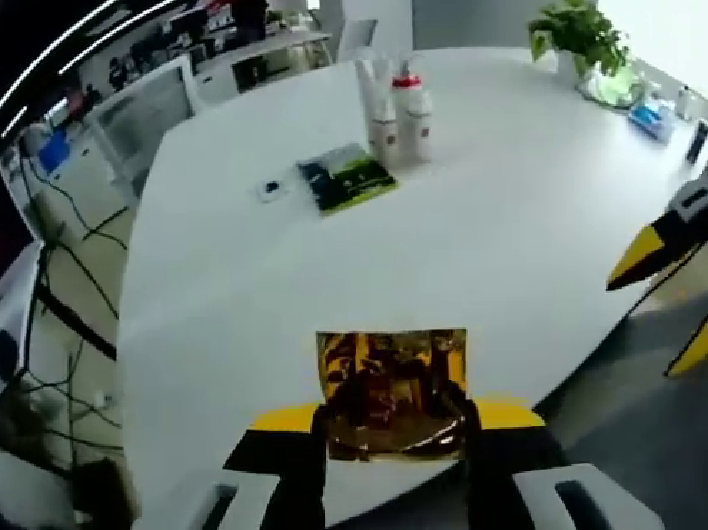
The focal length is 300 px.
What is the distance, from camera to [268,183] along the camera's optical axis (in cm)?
47.3

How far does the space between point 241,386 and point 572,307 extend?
347 mm

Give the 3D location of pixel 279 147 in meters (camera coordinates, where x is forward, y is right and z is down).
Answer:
(0.554, -0.151, -0.227)

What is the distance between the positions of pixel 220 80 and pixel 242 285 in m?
2.195

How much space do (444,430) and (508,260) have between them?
0.257 m

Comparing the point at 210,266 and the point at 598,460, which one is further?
the point at 210,266

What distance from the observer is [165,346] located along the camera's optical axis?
0.310m

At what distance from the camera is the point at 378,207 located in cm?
39.2

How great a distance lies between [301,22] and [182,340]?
5197 mm

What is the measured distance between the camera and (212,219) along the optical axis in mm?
443

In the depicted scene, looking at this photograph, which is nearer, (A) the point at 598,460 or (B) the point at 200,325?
(A) the point at 598,460

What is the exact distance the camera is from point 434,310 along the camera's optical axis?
0.286 m

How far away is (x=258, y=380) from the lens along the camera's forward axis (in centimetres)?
27.0

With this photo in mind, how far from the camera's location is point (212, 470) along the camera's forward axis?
0.705 feet

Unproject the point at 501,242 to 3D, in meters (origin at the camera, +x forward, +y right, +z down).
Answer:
(0.324, 0.171, -0.027)

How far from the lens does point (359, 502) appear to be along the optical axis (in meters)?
0.188

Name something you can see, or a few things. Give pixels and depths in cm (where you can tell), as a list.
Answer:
- white table [537, 252]: 30.6 cm
- potted plant [579, 30]
- shiny gold packet [391, 386]: 11.4 cm

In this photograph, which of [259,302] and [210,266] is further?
[210,266]
